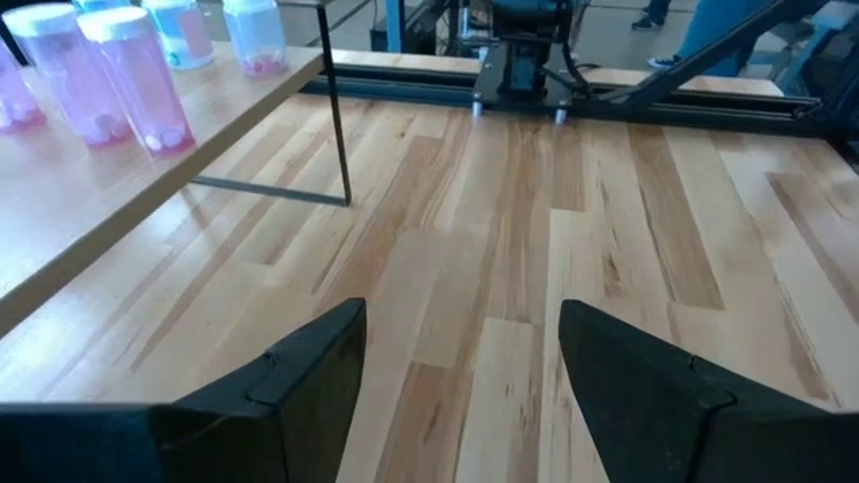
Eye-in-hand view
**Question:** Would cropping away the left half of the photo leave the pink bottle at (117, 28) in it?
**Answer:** No

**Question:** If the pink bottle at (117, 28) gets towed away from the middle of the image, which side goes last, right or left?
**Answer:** Right

